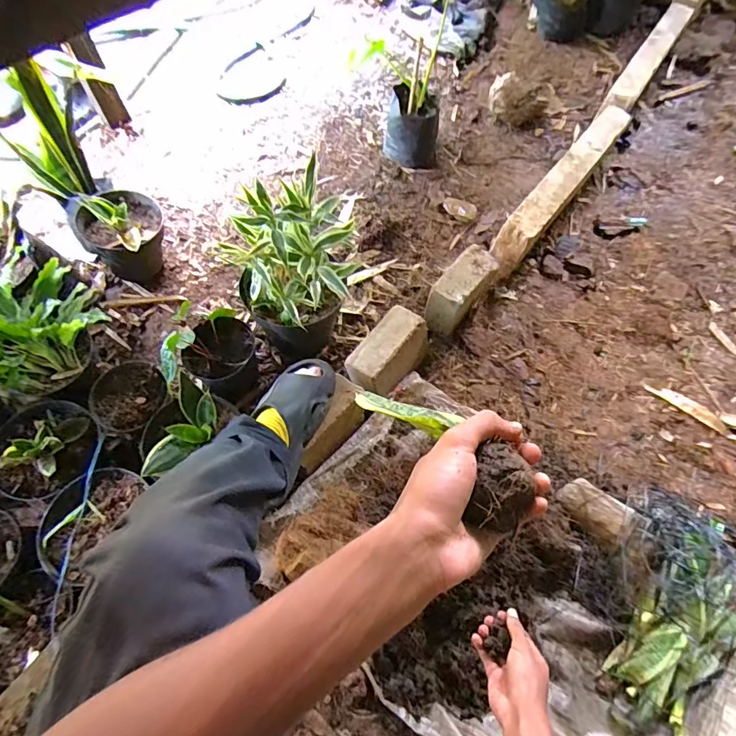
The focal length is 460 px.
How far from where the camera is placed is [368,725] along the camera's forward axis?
0.74 metres

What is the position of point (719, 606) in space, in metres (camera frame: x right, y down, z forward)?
(0.601, 0.407, 0.783)

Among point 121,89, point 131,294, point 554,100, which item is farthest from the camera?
point 554,100

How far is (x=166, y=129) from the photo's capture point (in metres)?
1.43

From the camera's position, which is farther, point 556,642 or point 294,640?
point 556,642

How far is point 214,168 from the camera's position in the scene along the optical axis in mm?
1346

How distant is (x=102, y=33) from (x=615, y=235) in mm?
1735

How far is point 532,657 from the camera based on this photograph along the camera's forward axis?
0.56 meters

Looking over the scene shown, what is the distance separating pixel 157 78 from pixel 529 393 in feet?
5.06

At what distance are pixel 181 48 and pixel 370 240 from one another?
1.09 m

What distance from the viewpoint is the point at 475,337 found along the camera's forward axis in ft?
3.59

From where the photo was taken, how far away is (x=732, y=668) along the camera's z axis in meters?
0.77

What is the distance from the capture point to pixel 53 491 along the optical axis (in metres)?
0.81

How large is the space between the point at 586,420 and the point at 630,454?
0.363 feet

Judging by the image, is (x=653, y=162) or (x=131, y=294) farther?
(x=653, y=162)

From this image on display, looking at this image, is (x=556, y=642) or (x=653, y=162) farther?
(x=653, y=162)

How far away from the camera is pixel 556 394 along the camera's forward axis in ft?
3.48

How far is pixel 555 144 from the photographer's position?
1.47 meters

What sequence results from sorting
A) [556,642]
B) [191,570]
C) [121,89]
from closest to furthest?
[191,570] < [556,642] < [121,89]

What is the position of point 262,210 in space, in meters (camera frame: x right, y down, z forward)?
(-0.180, -0.269, 0.784)

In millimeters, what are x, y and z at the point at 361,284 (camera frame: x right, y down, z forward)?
(-17, -212, 1167)

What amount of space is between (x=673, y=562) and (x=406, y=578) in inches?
31.00

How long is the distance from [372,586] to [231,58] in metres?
1.84
